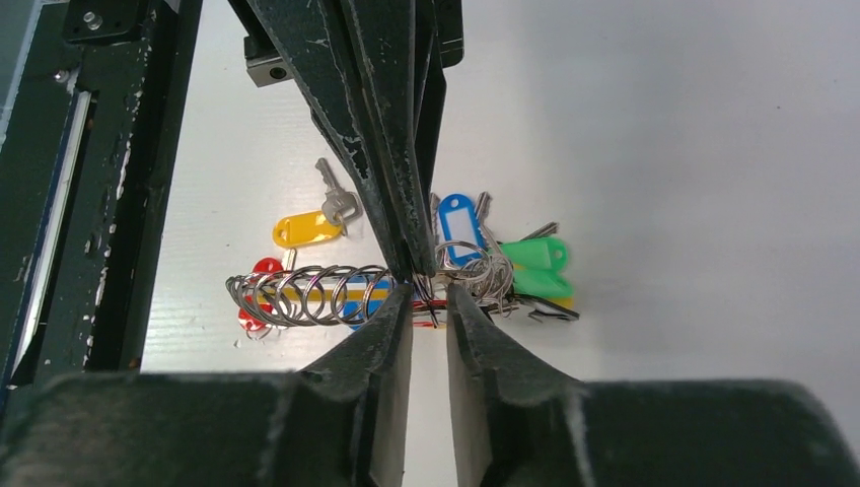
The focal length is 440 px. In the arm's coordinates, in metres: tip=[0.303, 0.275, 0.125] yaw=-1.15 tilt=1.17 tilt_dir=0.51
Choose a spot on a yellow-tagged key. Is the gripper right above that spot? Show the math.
Yellow-tagged key: at (302, 228)
Going straight down, the gripper lands at: (428, 294)
Error right in the picture ≈ -0.108 m
Error up in the picture ≈ 0.063 m
Picture right, in the arm's axes = (cos(yaw), sin(yaw)) = (cos(-1.15), sin(-1.15)) = (0.408, -0.913)
Picture up, in the arm's axes = (-sin(yaw), cos(yaw)) = (0.913, 0.408)
Move = error right * picture right + error up * picture up = -0.108 * (0.408, -0.913) + 0.063 * (0.913, 0.408) = (0.013, 0.124) m
New position = tip + move = (0.303, 0.275) + (0.013, 0.124) = (0.316, 0.399) m
Length of the move = sqrt(0.013^2 + 0.124^2) = 0.125 m
Lined up (within 0.02 m)? 0.125 >= 0.02, so no
